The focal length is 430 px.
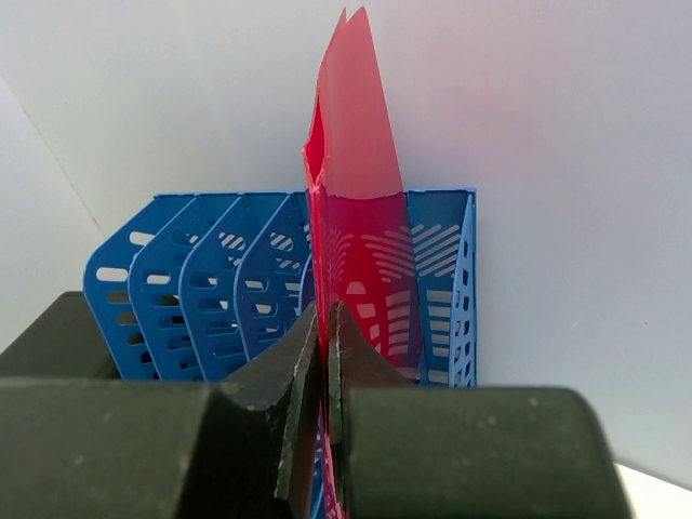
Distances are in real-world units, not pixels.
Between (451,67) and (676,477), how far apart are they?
1.484 ft

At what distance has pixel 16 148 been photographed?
0.620 metres

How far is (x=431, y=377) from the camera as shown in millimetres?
448

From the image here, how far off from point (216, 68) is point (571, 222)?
349 mm

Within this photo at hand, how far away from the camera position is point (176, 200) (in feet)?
1.384

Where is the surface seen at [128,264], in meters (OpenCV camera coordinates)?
(-0.206, -0.001, 0.397)

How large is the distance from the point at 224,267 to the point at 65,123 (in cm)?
41.8

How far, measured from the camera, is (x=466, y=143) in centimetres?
32.7

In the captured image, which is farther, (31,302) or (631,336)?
(31,302)

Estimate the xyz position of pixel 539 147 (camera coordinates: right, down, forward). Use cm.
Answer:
(13.8, -8.5, 30.1)

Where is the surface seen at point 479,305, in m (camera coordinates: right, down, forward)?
(0.132, 0.039, 0.421)

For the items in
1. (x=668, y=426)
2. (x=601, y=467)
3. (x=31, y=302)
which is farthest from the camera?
(x=31, y=302)

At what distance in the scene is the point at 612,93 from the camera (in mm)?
259

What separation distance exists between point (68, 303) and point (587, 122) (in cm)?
59.0

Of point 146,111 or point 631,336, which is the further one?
point 146,111

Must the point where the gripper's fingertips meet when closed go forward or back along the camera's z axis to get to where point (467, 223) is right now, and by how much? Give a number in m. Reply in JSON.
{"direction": "forward", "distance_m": 0.145}

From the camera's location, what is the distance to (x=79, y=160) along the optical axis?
63.4 cm

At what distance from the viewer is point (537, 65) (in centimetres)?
27.2

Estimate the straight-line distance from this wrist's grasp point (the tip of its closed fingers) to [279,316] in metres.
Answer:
0.213

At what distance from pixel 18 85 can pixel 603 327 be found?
0.779 metres

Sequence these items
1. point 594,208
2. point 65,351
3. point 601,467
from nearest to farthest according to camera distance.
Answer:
point 601,467, point 594,208, point 65,351

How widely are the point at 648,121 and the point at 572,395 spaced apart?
296 mm

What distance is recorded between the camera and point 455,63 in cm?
29.7

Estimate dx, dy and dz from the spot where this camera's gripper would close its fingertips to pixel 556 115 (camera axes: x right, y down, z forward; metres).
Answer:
(0.148, -0.118, 0.134)

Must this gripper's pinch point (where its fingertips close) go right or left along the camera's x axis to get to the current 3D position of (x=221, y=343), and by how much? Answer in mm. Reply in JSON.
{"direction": "left", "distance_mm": 103}

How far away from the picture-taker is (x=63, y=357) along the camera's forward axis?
1.482 feet

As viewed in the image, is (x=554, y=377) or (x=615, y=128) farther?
(x=554, y=377)
